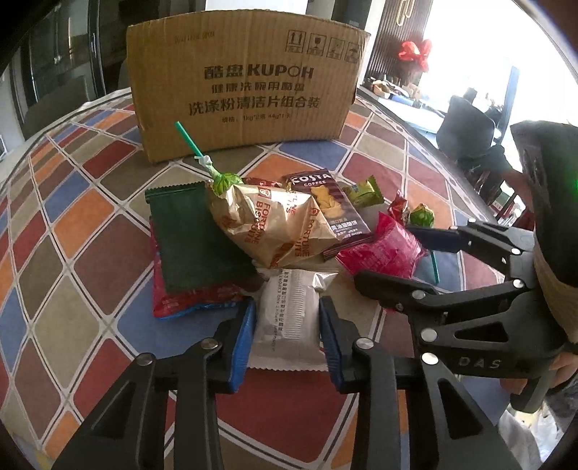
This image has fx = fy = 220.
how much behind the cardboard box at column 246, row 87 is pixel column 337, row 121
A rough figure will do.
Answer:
Around 0.07 meters.
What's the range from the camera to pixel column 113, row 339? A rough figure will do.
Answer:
Around 0.10 meters.
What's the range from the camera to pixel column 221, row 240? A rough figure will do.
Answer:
Around 0.12 meters.
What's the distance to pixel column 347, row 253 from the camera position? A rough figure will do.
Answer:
Around 0.14 meters.
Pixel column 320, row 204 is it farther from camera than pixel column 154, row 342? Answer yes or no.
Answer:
Yes.
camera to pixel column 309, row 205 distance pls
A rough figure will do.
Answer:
Around 0.11 meters.
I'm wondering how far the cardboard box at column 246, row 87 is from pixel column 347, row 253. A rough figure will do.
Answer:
Around 0.17 meters.
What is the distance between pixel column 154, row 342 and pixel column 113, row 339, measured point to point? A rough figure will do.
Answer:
Around 0.03 meters.
